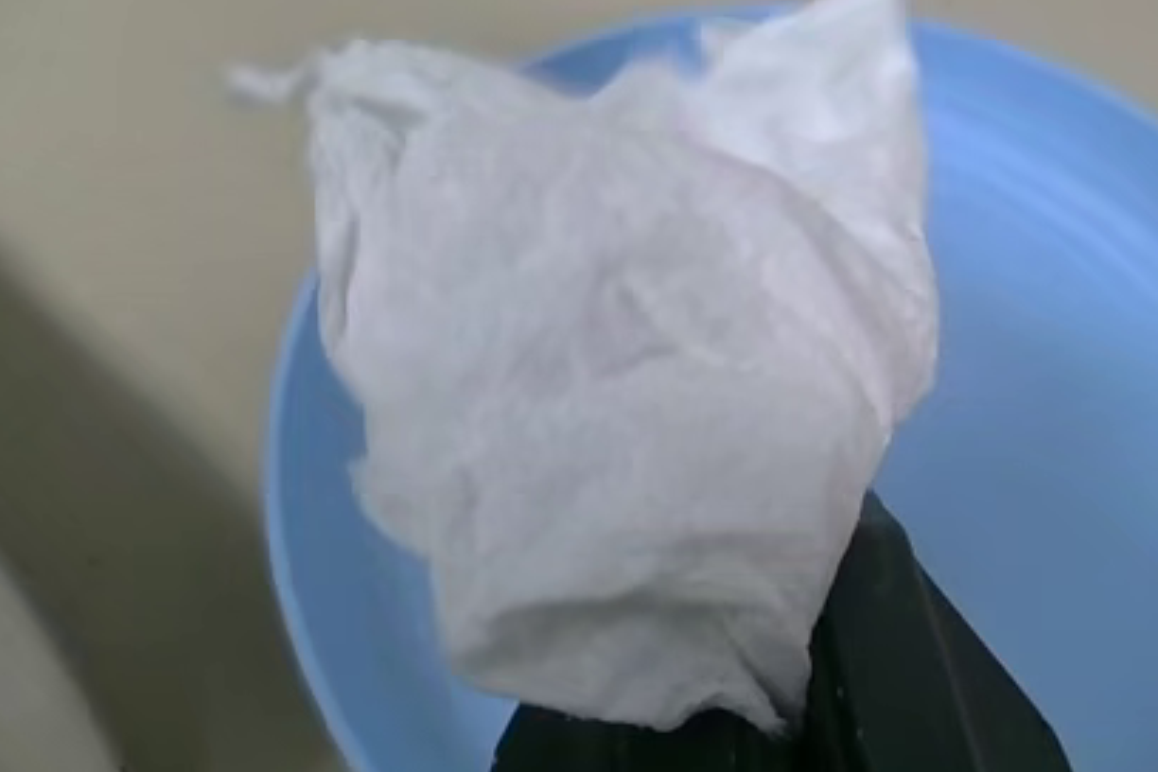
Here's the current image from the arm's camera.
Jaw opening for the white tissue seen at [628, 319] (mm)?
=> 39 mm
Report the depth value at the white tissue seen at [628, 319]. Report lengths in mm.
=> 68 mm
